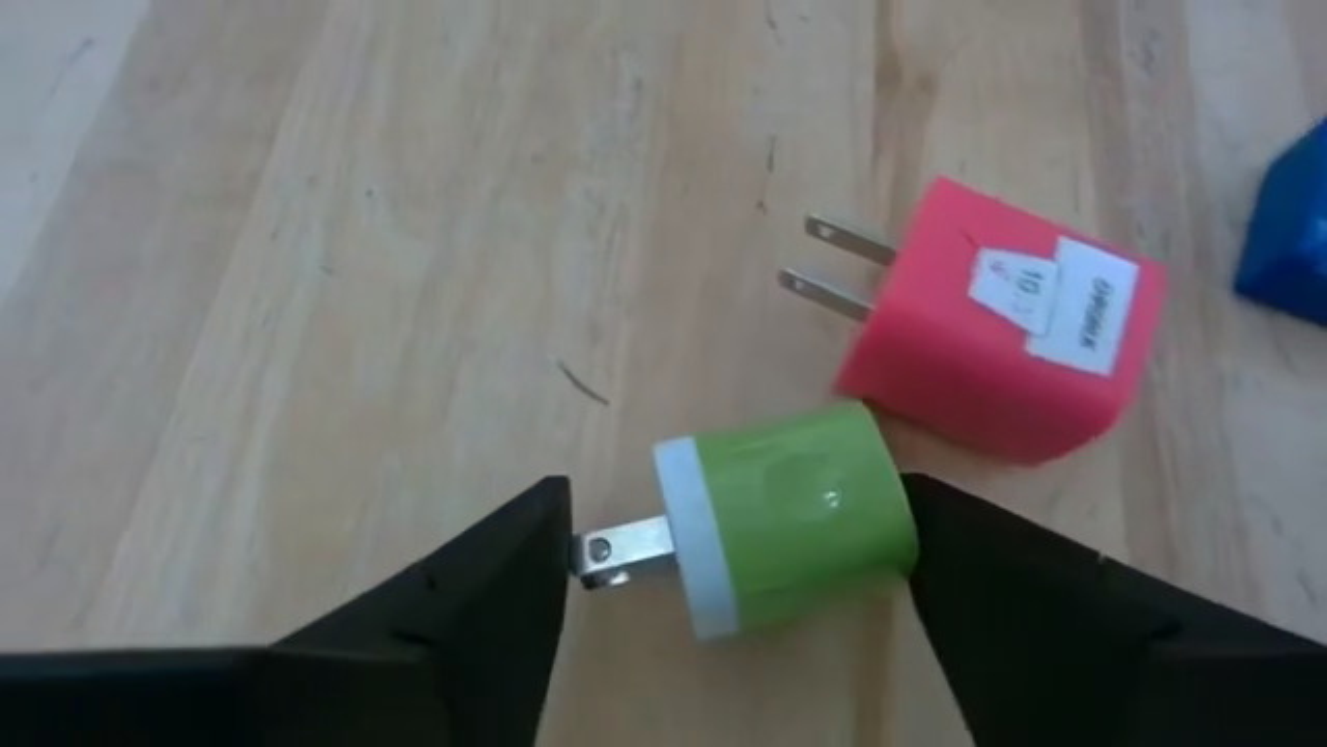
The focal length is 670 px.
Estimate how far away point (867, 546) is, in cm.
9.8
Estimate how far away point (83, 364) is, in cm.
14.4
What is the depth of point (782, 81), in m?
0.160
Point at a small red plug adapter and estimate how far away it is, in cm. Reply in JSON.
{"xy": [1002, 345], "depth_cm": 10.0}
